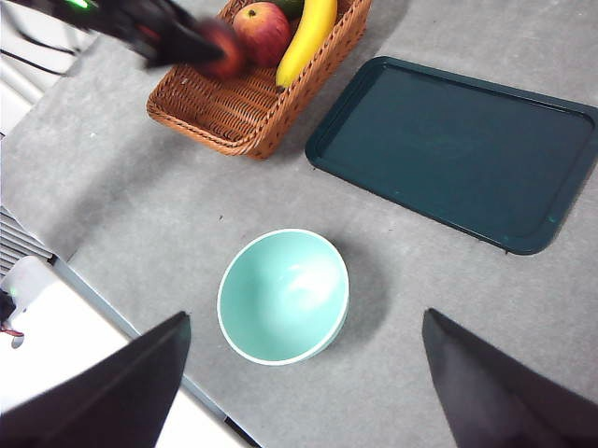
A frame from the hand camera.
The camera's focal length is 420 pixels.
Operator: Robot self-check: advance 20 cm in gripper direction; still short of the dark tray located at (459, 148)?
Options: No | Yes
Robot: Yes
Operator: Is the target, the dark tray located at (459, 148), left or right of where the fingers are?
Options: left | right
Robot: right
